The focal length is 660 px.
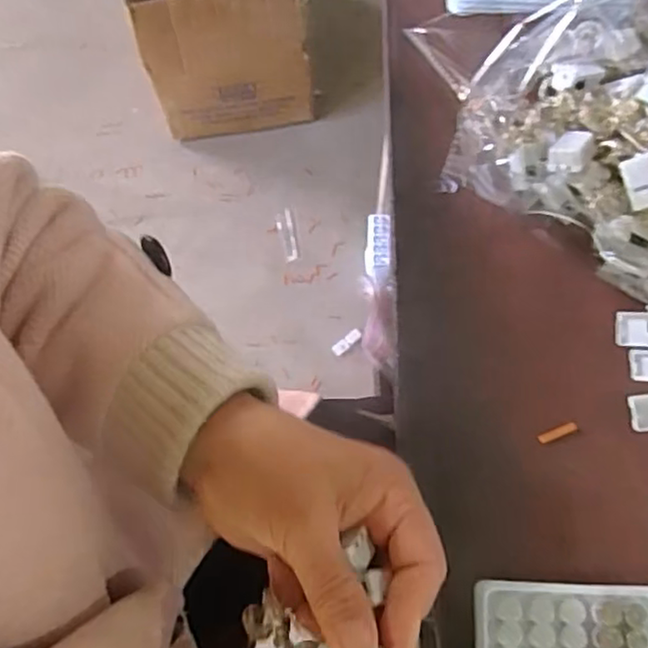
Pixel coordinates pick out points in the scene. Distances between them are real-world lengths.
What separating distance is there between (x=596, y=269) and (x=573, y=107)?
9.6 cm

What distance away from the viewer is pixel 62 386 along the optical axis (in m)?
0.321

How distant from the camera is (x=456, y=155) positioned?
1.271ft

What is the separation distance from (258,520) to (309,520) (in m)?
0.021

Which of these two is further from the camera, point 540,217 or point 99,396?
point 540,217

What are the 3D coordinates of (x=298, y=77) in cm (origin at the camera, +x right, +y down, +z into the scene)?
(-4.0, -42.0, 116.2)

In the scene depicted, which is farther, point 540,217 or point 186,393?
point 540,217

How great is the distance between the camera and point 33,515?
0.241 m

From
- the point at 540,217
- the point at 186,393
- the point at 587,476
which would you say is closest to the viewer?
the point at 186,393

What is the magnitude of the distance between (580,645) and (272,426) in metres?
0.191

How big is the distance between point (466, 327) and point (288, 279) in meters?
0.812

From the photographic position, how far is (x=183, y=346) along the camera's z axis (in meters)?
0.306

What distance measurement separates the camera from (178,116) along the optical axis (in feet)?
3.994

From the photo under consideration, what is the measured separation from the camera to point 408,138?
432 millimetres

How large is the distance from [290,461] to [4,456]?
0.105 meters

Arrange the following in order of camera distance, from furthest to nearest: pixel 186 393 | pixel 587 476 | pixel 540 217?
pixel 540 217, pixel 587 476, pixel 186 393

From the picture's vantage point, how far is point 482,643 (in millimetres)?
318

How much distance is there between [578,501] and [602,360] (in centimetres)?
8.3

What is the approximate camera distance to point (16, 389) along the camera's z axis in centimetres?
25.0

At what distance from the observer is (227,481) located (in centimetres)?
27.3

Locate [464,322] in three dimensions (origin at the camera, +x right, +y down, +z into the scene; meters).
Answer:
(0.084, 0.001, 0.387)

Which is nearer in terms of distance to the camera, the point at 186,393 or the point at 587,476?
the point at 186,393

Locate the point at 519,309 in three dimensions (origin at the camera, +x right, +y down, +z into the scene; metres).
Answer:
(0.118, -0.007, 0.389)
